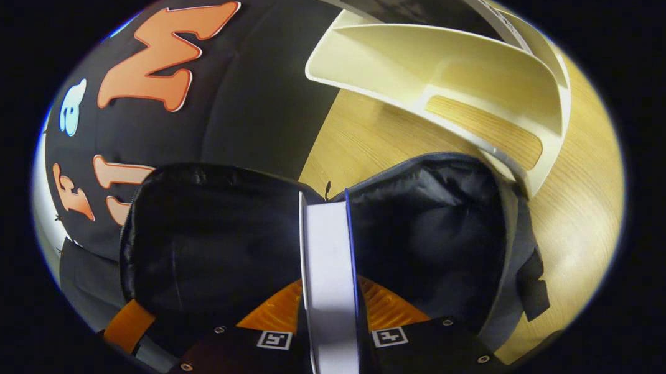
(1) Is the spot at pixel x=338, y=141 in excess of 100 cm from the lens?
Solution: no
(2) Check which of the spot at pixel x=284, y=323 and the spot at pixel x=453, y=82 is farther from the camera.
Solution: The spot at pixel x=453, y=82 lies farther out.
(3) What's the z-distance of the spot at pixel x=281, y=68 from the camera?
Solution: It's roughly 40.1 cm from the lens.
